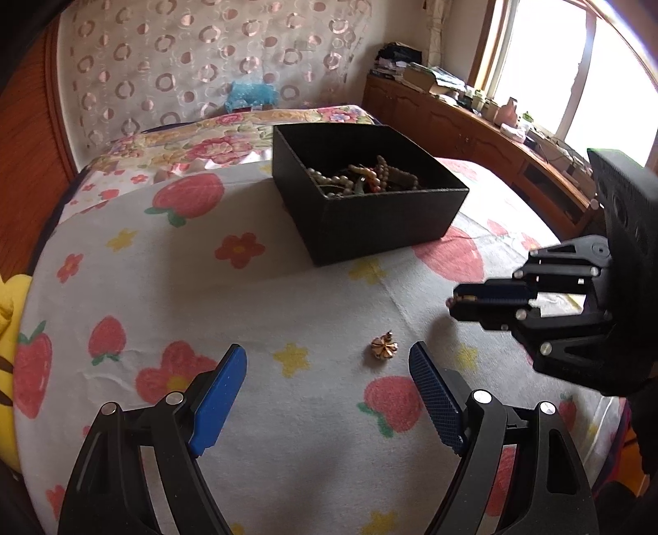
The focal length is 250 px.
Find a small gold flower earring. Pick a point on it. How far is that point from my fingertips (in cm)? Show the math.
Where the fingertips would meet: at (328, 345), depth ≈ 13.1 cm
Small gold flower earring: at (384, 348), depth ≈ 13.7 cm
Ahead = object depth - fingertip depth = 13.7 - 13.1 = 0.6 cm
Right of the fingertips ≈ 3.2 cm
Down from the fingertips ≈ 0.4 cm
Total distance = sqrt(ahead^2 + right^2 + down^2) = sqrt(0.6^2 + 3.2^2 + 0.4^2) = 3.3 cm
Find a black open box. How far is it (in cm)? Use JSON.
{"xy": [382, 222], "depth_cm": 15.9}
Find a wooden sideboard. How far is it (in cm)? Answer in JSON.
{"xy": [472, 127], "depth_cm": 105.2}
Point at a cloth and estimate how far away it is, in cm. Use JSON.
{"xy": [255, 312], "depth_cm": 14.5}
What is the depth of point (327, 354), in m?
0.136
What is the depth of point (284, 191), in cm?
20.2
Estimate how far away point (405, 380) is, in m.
0.131
